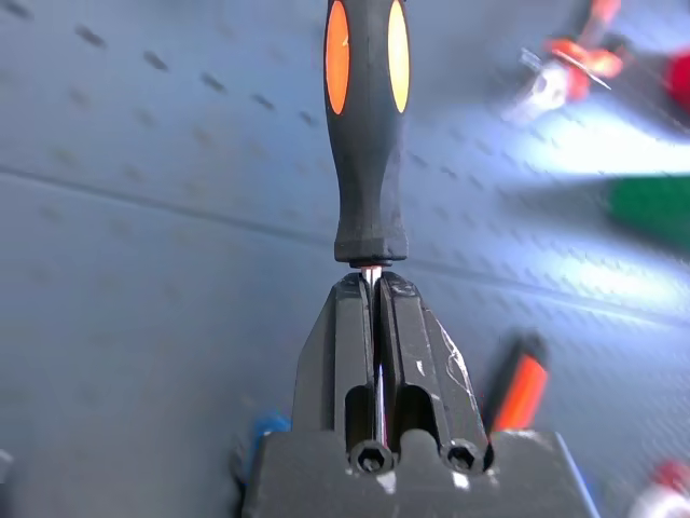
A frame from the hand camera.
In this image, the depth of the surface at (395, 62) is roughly 104 millimetres.
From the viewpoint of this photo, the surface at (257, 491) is 56 millimetres away.
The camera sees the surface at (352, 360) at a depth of 86 millimetres.
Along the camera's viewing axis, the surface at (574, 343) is 363 millimetres out.
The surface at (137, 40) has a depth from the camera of 183 millimetres.
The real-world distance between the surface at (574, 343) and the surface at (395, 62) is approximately 341 millimetres.
